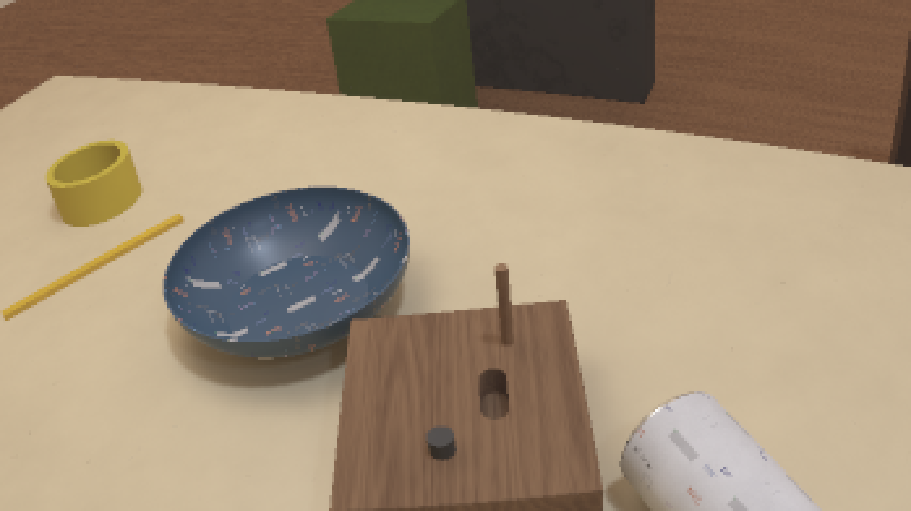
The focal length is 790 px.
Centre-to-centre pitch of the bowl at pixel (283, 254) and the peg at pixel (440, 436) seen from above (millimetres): 228 mm
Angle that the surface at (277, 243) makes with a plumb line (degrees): 54°
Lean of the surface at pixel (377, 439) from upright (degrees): 90°
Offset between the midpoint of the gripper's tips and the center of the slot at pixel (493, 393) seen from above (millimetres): 229 mm
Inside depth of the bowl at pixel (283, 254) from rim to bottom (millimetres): 44 mm
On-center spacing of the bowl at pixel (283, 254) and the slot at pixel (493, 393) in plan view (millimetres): 214 mm
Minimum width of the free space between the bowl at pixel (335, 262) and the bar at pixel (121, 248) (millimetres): 103 mm
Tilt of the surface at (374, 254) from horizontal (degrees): 37°
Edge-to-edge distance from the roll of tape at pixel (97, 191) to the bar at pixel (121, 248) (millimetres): 64 mm
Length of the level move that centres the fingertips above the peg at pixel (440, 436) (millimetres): 193 mm
